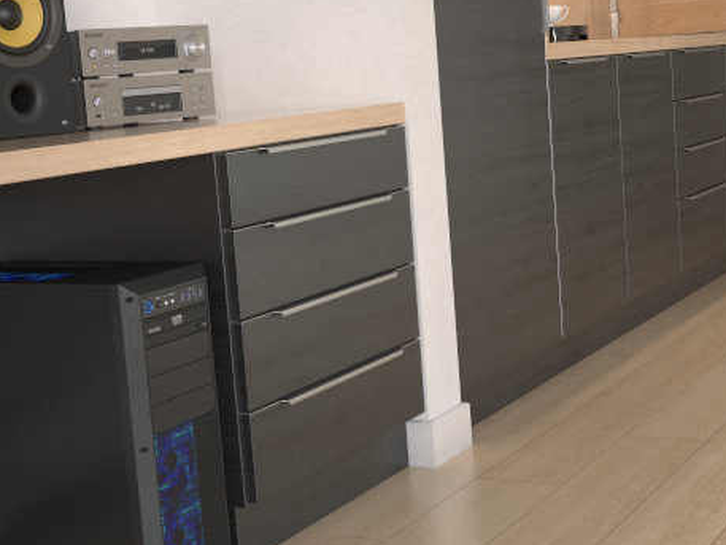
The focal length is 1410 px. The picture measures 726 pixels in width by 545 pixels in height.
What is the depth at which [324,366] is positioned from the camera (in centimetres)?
255

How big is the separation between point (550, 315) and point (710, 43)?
1646 mm

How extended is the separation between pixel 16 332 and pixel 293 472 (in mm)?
539

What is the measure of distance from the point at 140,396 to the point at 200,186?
368 millimetres

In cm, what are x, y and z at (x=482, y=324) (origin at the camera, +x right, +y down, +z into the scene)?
(26, 12, 312)

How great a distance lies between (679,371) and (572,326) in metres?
0.29

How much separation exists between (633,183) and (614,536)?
5.81ft

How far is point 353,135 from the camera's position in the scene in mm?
2607

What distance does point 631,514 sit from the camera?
8.25ft

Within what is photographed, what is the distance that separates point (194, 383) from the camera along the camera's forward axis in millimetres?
2268

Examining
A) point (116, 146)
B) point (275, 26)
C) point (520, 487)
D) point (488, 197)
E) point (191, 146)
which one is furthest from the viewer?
point (488, 197)

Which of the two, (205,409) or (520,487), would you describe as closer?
(205,409)

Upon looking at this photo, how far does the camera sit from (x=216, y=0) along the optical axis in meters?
2.99

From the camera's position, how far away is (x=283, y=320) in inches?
95.8

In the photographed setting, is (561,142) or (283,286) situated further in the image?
(561,142)

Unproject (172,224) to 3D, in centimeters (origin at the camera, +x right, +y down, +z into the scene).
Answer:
(-32, -8, 235)

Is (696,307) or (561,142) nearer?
(561,142)

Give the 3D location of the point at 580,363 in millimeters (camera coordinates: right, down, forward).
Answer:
(581, 241, 3751)

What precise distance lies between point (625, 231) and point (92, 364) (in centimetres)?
212

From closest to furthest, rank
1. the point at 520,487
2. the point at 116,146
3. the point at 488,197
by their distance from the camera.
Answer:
the point at 116,146 < the point at 520,487 < the point at 488,197

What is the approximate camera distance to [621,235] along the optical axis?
12.8 feet

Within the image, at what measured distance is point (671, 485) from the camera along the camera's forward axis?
266 cm

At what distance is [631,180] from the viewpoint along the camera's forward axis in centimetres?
399
